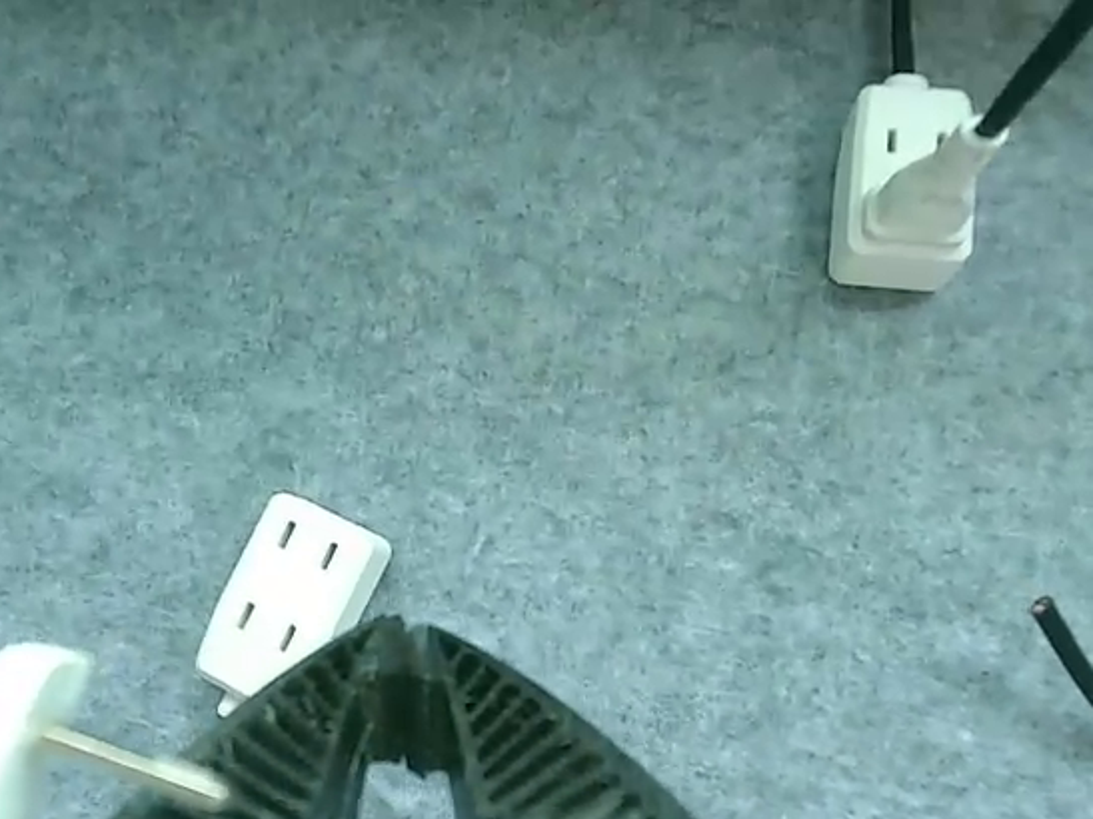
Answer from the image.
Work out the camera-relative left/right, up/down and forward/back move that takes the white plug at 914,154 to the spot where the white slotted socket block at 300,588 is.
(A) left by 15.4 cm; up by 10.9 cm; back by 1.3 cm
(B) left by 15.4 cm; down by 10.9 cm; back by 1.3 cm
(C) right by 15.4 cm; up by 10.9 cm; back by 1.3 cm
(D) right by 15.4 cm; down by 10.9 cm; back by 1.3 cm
(B) left by 15.4 cm; down by 10.9 cm; back by 1.3 cm
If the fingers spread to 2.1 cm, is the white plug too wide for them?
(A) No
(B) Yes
(B) Yes
